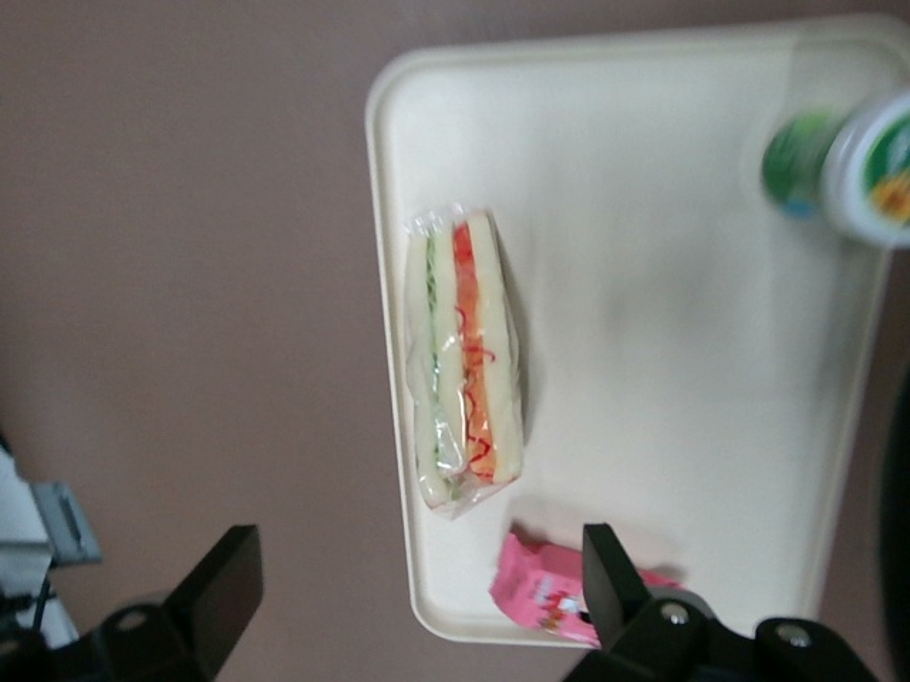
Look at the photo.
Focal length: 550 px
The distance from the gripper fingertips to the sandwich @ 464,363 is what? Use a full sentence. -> The straight-line distance between the gripper tips and the sandwich @ 464,363 is 0.137m.
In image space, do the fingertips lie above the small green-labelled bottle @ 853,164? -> No.
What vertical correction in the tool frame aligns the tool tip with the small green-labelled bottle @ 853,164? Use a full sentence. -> The gripper's vertical error to the small green-labelled bottle @ 853,164, expressed in its own frame, is 0.112m up.
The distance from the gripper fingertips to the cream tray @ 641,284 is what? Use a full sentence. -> The straight-line distance between the gripper tips and the cream tray @ 641,284 is 0.202m.
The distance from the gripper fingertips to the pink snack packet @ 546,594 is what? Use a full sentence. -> The straight-line distance between the gripper tips and the pink snack packet @ 546,594 is 0.225m.
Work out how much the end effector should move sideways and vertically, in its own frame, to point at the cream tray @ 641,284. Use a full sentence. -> To center the cream tray @ 641,284 on the tool axis, the gripper moves 0.109m right and 0.065m up.
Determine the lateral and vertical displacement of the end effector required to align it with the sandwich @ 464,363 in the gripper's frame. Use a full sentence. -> In the gripper frame, pointing the fingers straight at the sandwich @ 464,363 calls for a shift of 0.011m right and 0.025m up.
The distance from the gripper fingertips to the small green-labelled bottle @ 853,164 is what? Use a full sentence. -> The straight-line distance between the gripper tips and the small green-labelled bottle @ 853,164 is 0.201m.
